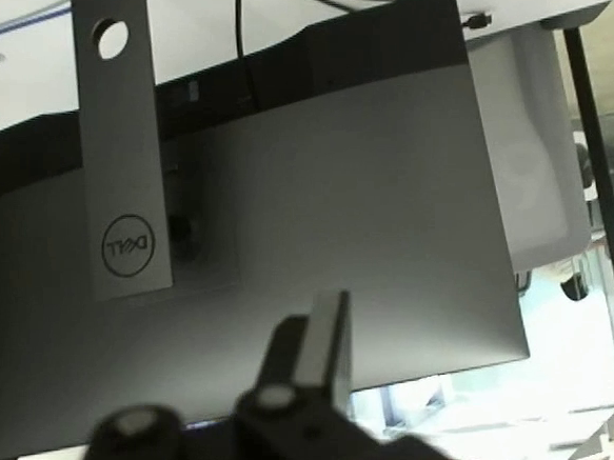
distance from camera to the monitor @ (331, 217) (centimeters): 71.5
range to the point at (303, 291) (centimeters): 71.7
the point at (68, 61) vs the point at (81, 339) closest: point at (81, 339)
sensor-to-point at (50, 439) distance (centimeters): 82.4
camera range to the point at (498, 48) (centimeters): 133.6
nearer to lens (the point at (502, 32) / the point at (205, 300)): point at (205, 300)
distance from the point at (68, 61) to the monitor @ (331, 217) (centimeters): 57.9
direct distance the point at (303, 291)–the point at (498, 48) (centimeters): 80.1
